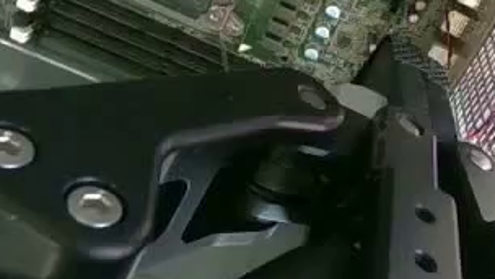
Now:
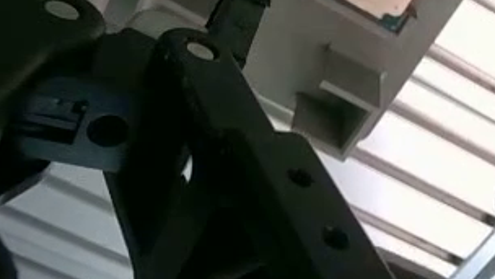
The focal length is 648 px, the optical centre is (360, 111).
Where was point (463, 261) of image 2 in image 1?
out of view
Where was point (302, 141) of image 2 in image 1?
on the gripper
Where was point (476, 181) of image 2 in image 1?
out of view
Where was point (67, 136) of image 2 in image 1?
on the gripper
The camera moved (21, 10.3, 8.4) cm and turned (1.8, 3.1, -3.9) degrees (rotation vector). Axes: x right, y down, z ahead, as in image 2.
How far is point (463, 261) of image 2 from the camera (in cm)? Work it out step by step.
Match in image 1: out of view, so can't triangulate
Depth ≈ 42.8 cm
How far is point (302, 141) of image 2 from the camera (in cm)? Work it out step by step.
Match in image 1: it moves with the camera, so can't triangulate
Depth ≈ 9.4 cm
